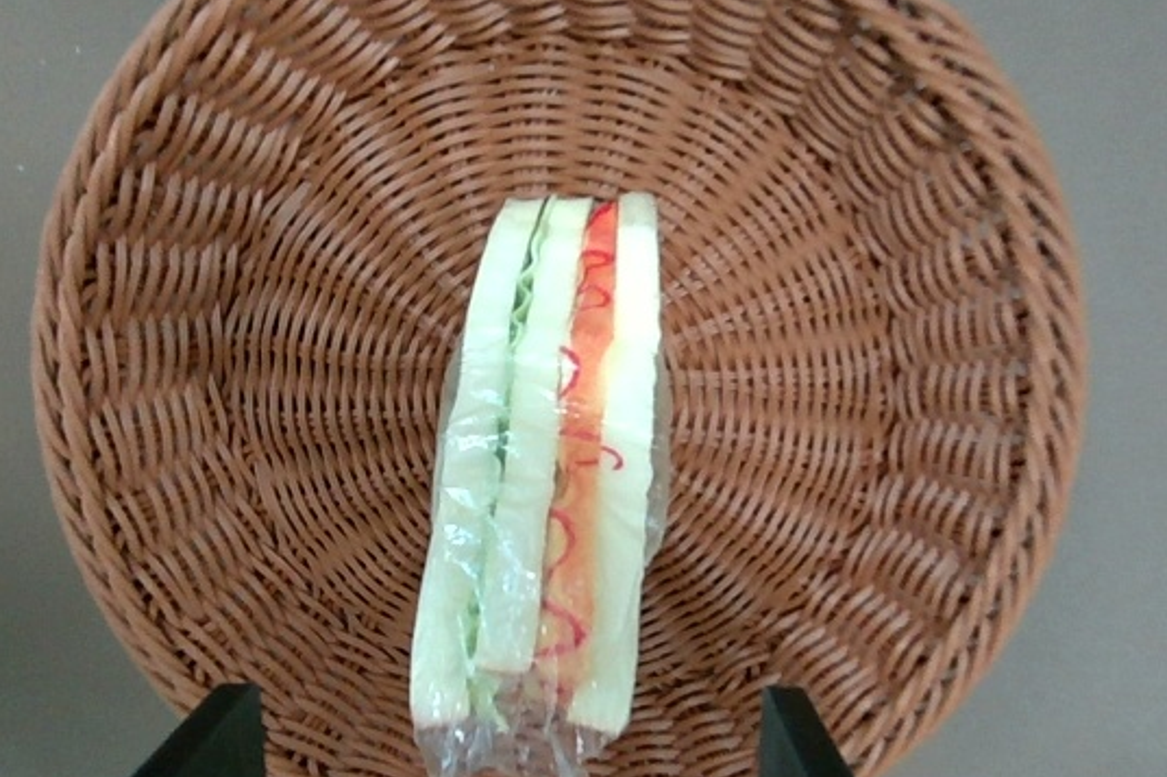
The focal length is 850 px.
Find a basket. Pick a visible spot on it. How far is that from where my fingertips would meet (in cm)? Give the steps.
Where the fingertips would meet: pixel (518, 699), depth ~ 16.3 cm
Basket: pixel (904, 225), depth ~ 24.8 cm
Forward = object depth - fingertip depth = 24.8 - 16.3 = 8.5 cm
Right of the fingertips ~ 10.7 cm
Down from the fingertips ~ -11.2 cm
Distance = sqrt(forward**2 + right**2 + down**2) = sqrt(8.5**2 + 10.7**2 + (-11.2)**2) = 17.7 cm
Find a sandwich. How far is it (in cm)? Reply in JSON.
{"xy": [545, 495], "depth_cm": 19.2}
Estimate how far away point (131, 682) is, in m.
0.313
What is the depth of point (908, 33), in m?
0.209
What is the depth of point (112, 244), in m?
0.239
